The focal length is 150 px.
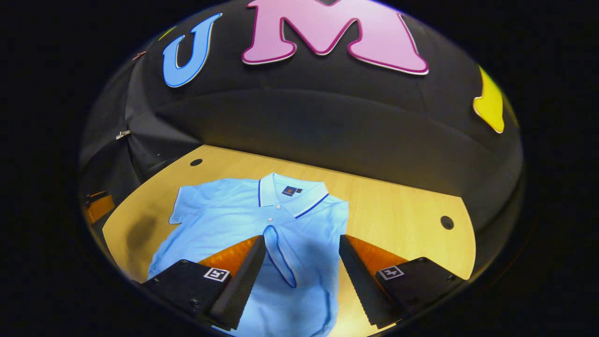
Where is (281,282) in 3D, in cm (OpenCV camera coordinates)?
(-3.0, 19.2, 17.2)

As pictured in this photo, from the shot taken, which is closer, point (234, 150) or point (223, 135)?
point (223, 135)

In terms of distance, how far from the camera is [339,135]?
1.064 ft

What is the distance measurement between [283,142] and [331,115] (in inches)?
6.63

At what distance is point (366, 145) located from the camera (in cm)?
31.9

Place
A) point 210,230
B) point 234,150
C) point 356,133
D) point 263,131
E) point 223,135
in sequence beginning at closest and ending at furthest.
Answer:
point 210,230
point 356,133
point 263,131
point 223,135
point 234,150

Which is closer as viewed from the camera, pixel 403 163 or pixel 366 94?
pixel 366 94

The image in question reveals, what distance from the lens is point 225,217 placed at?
286 mm

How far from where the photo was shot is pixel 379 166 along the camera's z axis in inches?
14.00

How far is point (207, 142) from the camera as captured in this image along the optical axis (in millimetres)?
550

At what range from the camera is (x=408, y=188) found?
0.359 meters

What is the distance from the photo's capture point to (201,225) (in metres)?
0.253

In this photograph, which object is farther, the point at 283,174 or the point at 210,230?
the point at 283,174

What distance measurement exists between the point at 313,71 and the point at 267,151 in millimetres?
311

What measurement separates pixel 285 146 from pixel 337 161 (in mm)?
153

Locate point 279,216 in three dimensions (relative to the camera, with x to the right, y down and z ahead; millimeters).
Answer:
(-43, 105, 297)

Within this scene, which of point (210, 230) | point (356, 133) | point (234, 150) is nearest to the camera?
point (210, 230)

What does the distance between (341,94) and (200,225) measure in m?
0.417

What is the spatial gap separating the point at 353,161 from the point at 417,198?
0.739 ft

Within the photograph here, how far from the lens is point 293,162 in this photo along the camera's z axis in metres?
0.472

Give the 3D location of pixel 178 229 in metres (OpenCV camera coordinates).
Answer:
(-0.276, 0.147, 0.232)

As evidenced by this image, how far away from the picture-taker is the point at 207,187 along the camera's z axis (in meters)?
0.359

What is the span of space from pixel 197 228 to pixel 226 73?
1.336ft
